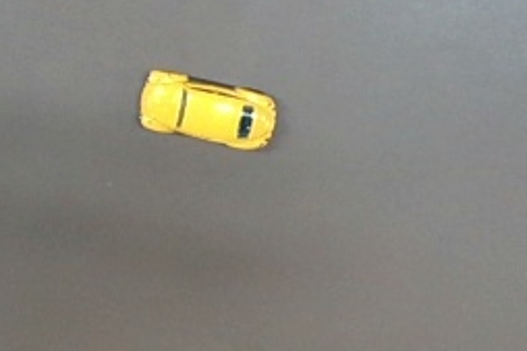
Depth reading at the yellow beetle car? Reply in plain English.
The yellow beetle car sits 60.4 cm from the camera.
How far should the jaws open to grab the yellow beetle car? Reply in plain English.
The breadth of the yellow beetle car is about 4.3 cm.
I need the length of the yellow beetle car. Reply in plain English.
The object referred to as the yellow beetle car is roughly 10.2 cm long.
